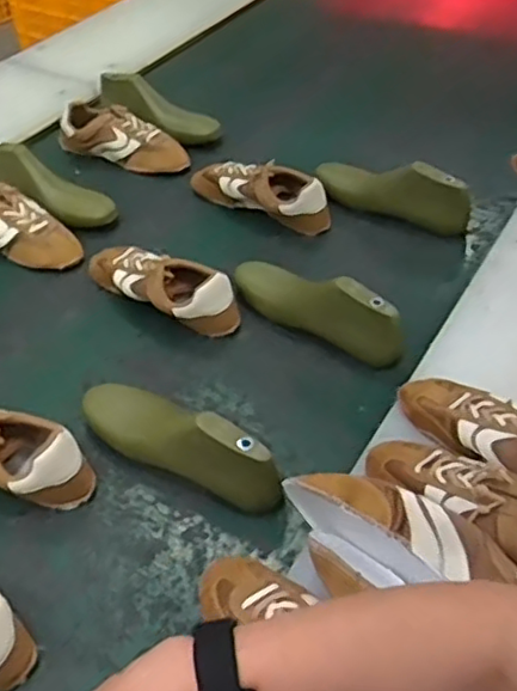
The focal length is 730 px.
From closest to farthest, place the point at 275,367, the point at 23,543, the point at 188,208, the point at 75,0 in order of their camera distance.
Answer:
the point at 23,543 → the point at 275,367 → the point at 188,208 → the point at 75,0

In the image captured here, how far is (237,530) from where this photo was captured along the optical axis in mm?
801

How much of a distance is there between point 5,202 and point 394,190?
595 mm

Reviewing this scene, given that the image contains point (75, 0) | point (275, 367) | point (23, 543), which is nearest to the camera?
point (23, 543)

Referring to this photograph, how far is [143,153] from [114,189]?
0.082 m

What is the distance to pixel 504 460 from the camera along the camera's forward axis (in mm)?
723

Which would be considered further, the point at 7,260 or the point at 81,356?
the point at 7,260

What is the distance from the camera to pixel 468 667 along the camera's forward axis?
36.3 centimetres

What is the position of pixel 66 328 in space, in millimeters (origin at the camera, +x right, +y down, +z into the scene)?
(-260, -24, 992)

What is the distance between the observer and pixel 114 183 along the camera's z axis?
1295mm

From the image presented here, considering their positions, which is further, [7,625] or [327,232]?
[327,232]

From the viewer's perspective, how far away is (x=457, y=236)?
3.805ft

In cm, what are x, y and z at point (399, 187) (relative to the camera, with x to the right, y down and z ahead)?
(21.8, -24.5, 113.1)

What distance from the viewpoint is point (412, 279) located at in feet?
3.628

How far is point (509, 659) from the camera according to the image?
357mm

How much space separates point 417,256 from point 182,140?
0.516 metres

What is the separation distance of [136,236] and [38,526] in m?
0.619

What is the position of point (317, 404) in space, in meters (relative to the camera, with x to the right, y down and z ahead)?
(0.073, 0.074, 0.916)

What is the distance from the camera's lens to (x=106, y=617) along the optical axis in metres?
0.706

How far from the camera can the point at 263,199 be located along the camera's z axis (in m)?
1.140

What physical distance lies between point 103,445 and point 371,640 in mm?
534

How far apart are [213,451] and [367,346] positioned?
0.881 feet

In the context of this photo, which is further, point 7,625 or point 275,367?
point 275,367
